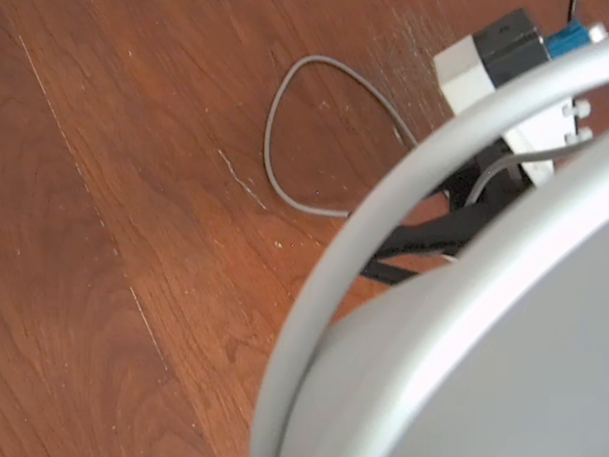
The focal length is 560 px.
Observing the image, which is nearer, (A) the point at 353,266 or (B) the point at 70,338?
(A) the point at 353,266

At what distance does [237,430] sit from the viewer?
35.7 centimetres

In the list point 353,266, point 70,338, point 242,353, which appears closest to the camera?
point 353,266

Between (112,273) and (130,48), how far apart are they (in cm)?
15.3

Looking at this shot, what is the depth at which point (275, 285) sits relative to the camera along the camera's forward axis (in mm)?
391

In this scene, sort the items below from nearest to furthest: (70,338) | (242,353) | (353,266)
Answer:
(353,266) → (70,338) → (242,353)

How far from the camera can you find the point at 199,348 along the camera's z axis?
1.180ft

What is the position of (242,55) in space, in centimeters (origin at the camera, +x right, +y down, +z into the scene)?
(-5.0, -12.6, 42.5)

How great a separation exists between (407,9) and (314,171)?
189 millimetres

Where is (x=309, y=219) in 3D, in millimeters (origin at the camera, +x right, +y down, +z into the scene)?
(2, -6, 413)

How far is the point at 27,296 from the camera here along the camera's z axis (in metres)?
0.326

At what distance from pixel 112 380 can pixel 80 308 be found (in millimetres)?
45

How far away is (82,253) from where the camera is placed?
34.4 centimetres

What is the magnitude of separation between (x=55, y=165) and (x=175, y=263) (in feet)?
0.321

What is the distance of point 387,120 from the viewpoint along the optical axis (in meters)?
0.464

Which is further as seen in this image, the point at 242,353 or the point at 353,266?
the point at 242,353

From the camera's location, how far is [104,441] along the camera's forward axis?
326 millimetres

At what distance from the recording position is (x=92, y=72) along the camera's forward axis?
374 mm

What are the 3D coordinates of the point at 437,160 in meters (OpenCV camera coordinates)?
(0.019, -0.010, 0.084)

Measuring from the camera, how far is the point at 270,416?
8.7 centimetres

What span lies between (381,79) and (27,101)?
10.92 inches

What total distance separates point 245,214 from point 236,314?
65 millimetres
